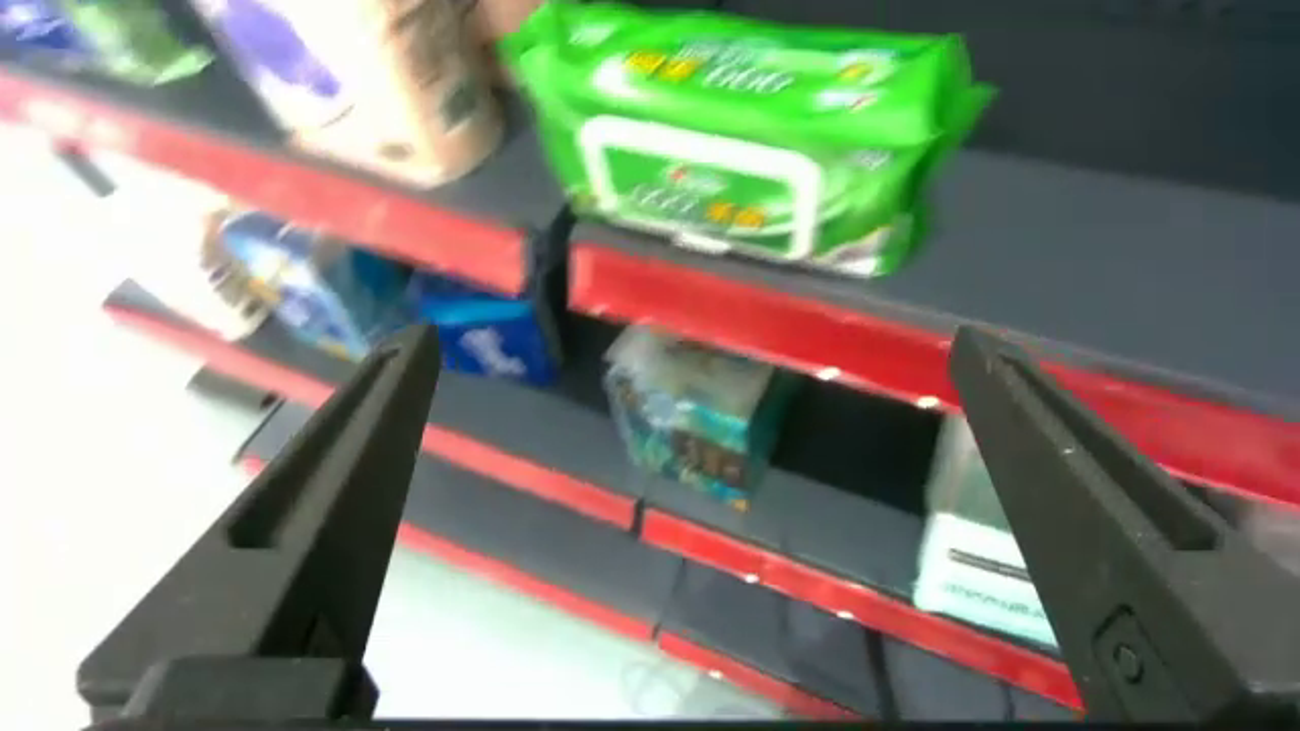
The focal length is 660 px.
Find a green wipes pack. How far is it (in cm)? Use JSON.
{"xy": [742, 133], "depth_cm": 28.2}
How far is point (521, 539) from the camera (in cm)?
109.5
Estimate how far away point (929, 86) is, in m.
0.261
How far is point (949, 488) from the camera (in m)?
0.614
